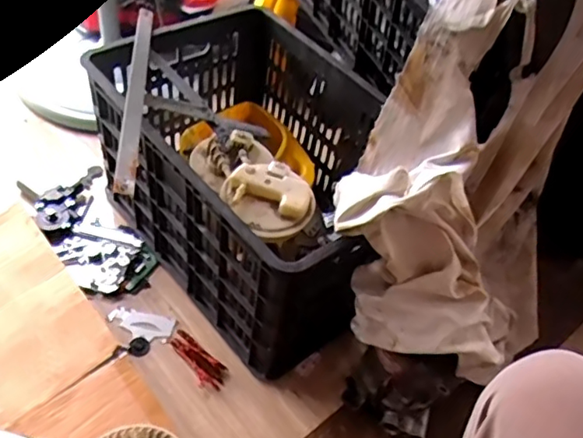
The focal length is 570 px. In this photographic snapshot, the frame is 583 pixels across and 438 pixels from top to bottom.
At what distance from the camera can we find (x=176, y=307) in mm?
911

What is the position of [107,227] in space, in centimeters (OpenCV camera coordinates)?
(-31.5, 1.4, 98.4)

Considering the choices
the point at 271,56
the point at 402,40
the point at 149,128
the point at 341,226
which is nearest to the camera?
the point at 341,226

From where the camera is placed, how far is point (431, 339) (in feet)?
2.228

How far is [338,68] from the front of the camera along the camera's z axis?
0.903m

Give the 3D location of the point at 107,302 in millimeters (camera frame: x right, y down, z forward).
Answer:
(-288, 130, 902)

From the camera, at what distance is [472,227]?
727 mm

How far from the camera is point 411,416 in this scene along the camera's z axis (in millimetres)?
792

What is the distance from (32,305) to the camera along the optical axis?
0.846m

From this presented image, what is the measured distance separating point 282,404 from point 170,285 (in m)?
0.265

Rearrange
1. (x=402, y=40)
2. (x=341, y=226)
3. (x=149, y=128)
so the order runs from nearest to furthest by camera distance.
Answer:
(x=341, y=226)
(x=149, y=128)
(x=402, y=40)

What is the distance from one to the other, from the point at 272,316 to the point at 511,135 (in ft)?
1.444

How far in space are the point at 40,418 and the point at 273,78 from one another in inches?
26.00

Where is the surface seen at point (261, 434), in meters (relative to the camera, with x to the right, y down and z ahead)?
(-0.041, 0.297, 0.793)

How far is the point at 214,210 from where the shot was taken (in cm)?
69.4

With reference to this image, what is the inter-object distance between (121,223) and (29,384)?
31.7 cm

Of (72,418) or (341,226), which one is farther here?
(72,418)

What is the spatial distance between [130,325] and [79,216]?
23.7 cm

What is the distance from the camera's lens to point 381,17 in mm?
908

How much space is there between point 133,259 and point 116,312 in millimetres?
93

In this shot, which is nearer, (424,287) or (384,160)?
(424,287)

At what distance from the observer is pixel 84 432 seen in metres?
0.741

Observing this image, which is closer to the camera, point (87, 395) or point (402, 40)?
point (87, 395)
